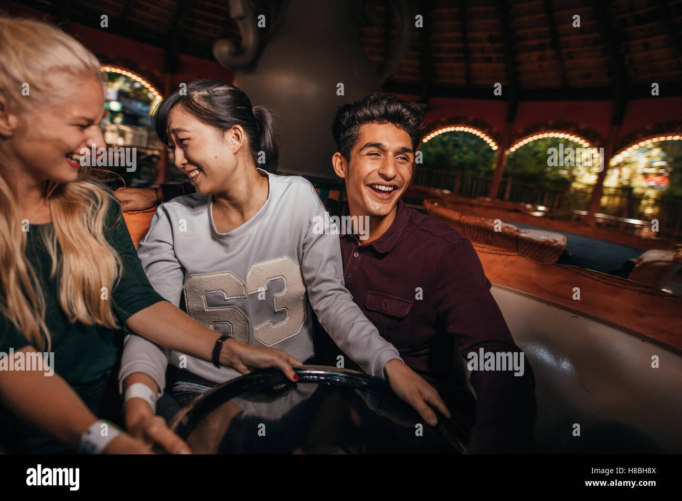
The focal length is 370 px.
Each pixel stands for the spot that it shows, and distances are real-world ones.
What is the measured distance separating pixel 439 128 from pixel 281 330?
303 inches

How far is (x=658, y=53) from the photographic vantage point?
5016 millimetres

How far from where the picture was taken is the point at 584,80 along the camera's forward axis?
6.13m

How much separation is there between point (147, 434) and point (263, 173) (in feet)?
2.16

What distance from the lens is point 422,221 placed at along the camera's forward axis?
987mm

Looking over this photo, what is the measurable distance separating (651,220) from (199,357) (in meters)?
8.02

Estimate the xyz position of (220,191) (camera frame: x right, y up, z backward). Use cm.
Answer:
(-28, 14, -85)

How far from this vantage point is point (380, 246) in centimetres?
95

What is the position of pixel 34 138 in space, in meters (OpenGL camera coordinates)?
(-0.44, 0.16, -0.53)

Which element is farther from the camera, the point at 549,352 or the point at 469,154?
the point at 469,154

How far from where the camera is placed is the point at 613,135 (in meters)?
6.21

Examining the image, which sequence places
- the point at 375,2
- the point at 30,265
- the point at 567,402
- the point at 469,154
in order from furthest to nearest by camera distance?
the point at 469,154 → the point at 375,2 → the point at 567,402 → the point at 30,265

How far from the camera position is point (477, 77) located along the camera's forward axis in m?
6.71

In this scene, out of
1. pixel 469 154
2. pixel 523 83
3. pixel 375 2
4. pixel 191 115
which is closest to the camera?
pixel 191 115

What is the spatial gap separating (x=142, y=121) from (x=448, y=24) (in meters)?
5.37

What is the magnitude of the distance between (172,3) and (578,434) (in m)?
6.63

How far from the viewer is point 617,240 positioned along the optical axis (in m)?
4.38

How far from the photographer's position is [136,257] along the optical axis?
79 centimetres

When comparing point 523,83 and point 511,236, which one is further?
point 523,83

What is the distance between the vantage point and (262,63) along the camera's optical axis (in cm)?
126

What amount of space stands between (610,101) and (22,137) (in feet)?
25.5

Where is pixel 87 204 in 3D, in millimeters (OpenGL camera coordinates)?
(-472, 86, -697)

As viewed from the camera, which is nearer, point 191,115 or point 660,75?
point 191,115
